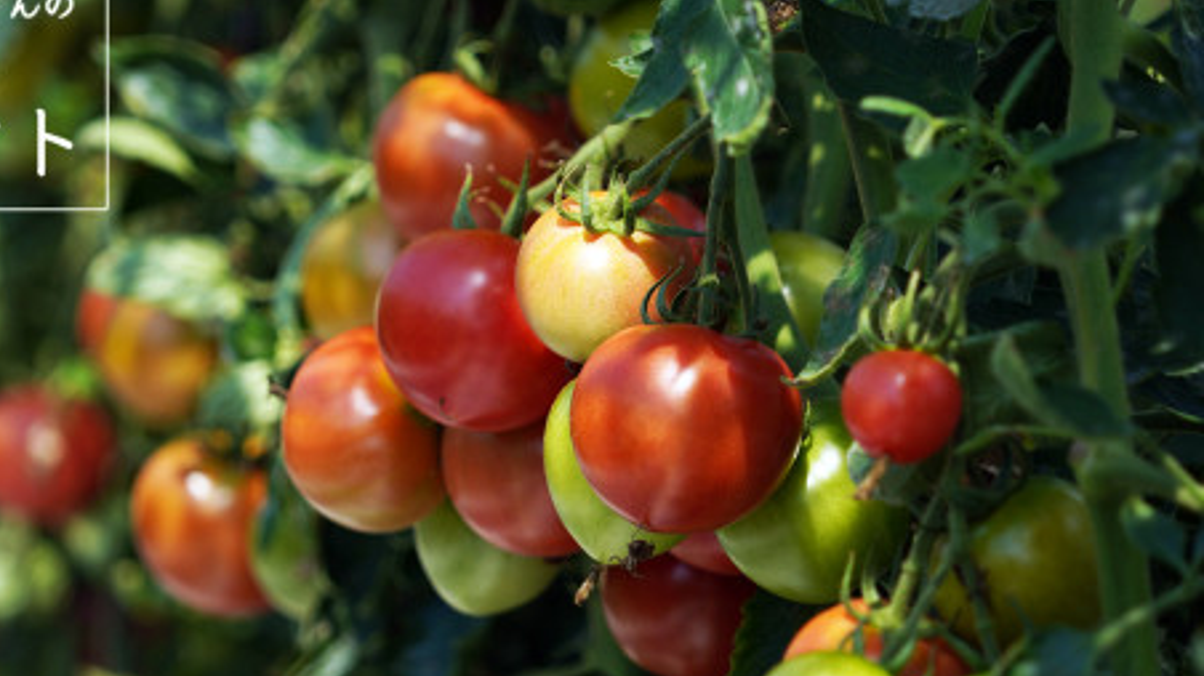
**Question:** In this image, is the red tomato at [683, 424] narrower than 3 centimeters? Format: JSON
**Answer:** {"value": false}

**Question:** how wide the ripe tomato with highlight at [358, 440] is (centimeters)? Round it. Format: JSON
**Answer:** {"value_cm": 5}

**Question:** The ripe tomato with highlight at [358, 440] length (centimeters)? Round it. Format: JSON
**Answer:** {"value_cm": 6}

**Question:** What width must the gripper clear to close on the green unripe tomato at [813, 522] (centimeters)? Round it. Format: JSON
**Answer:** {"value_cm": 5}

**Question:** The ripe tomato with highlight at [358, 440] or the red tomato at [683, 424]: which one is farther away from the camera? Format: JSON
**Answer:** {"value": "ripe tomato with highlight"}

